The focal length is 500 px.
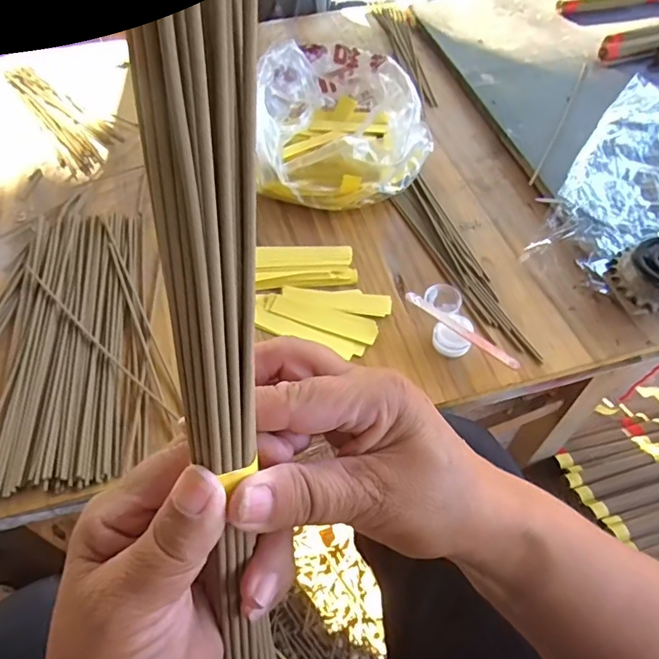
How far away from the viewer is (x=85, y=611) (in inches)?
6.14

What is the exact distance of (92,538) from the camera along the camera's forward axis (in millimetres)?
172

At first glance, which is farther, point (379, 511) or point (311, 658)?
point (311, 658)

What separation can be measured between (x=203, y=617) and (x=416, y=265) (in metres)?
0.427

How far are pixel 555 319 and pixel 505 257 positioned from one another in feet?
0.297

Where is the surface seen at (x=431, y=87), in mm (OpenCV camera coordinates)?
(150, -356, 741)

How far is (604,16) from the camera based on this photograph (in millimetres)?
839

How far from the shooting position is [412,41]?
2.665 feet

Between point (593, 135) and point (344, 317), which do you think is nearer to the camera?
point (344, 317)

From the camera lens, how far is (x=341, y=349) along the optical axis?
1.612ft

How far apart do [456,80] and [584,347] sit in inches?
18.57

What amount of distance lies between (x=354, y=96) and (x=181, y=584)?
678 millimetres

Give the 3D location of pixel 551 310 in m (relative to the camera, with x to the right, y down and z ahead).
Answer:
(0.227, -0.020, 0.514)

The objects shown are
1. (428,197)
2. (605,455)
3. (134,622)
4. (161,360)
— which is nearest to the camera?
(134,622)

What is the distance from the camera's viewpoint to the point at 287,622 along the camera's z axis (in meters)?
0.728

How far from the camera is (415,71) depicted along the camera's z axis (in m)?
0.763

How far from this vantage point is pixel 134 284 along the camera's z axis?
1.738ft

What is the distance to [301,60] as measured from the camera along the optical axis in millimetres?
631

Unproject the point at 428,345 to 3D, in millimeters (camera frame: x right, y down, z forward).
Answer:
(97, 16, 492)

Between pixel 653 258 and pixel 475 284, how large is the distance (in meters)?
0.164

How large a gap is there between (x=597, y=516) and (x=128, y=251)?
2.333ft

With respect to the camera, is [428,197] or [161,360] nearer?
[161,360]

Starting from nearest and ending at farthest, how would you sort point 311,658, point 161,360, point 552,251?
point 161,360
point 552,251
point 311,658
